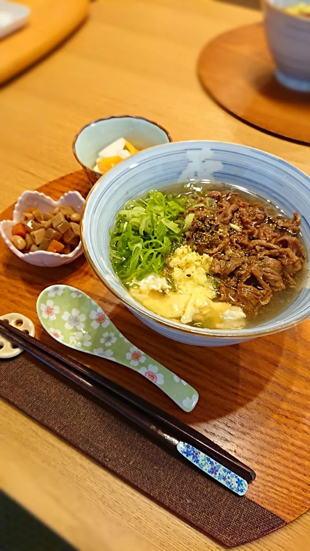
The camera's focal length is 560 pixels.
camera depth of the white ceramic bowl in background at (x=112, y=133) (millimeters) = 505
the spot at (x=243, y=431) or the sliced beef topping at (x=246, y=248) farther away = sliced beef topping at (x=246, y=248)
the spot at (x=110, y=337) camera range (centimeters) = 37.4
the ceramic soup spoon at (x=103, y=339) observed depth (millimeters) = 374
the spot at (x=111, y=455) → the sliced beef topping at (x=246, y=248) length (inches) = 6.6
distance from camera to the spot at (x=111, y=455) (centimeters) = 32.9
